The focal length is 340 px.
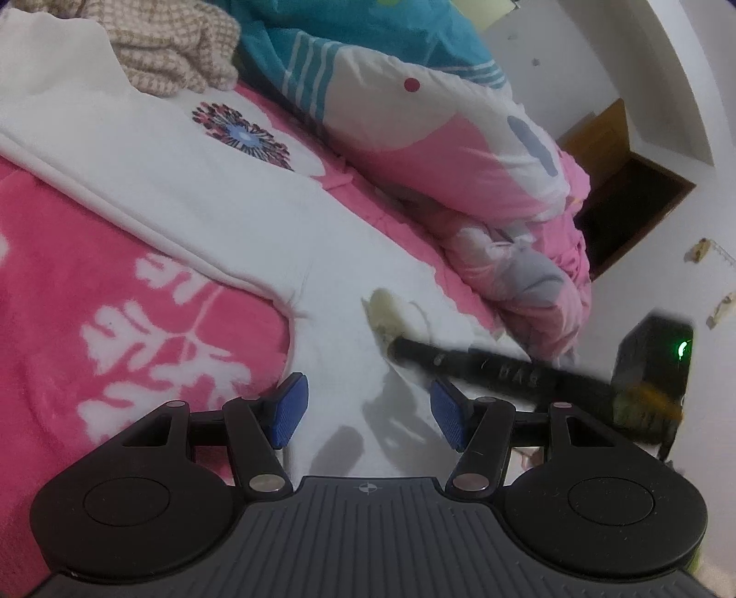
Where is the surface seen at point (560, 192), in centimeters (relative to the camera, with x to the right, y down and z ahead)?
(39.1, -22.6, 59.9)

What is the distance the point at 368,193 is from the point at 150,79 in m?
0.345

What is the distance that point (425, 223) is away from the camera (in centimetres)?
60.1

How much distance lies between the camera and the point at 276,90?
41.8cm

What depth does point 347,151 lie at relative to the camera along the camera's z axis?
483 mm

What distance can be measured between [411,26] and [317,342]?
0.527 m

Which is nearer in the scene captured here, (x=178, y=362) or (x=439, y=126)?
(x=178, y=362)

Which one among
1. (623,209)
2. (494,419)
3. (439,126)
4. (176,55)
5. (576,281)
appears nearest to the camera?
(494,419)

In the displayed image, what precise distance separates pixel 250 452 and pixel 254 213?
0.621ft

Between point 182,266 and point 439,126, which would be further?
point 439,126

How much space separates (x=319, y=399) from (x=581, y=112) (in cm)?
284.9

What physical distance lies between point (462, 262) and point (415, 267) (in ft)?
0.656

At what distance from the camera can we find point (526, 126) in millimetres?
455

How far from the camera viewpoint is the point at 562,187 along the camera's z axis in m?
0.605

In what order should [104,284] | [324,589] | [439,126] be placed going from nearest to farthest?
[324,589] → [104,284] → [439,126]

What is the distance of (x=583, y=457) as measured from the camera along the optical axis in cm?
6.4

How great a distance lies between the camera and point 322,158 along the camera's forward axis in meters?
0.437

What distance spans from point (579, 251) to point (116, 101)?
1.209 meters

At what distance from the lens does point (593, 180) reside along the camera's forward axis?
210.8 centimetres

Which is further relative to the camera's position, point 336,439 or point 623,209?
point 623,209

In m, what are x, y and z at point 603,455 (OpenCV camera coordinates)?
(0.056, 0.036, 0.063)

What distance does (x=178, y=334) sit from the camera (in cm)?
12.7

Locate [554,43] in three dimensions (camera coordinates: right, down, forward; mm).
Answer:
(1323, -1845, 1663)
